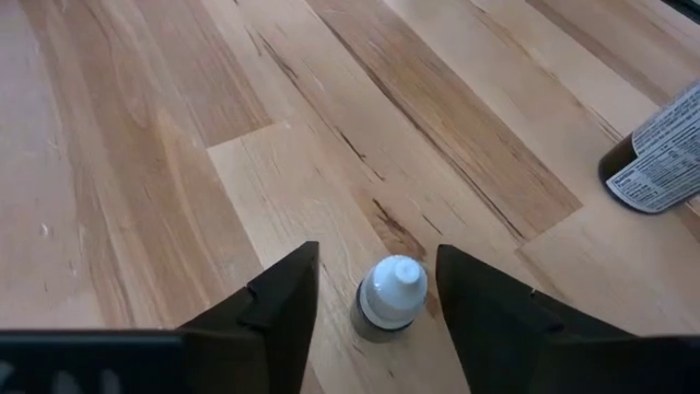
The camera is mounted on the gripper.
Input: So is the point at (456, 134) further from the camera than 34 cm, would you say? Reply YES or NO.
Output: NO
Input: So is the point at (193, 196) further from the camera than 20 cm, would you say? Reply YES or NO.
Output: NO
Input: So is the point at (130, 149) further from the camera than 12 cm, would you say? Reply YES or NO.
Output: YES
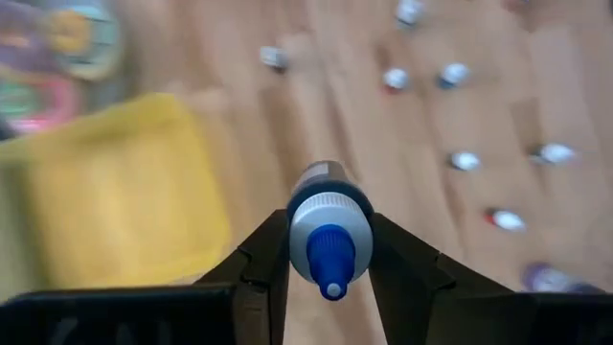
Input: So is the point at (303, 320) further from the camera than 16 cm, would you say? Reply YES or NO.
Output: YES
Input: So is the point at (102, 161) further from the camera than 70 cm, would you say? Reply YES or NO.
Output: NO
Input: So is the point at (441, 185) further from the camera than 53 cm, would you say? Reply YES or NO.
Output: NO
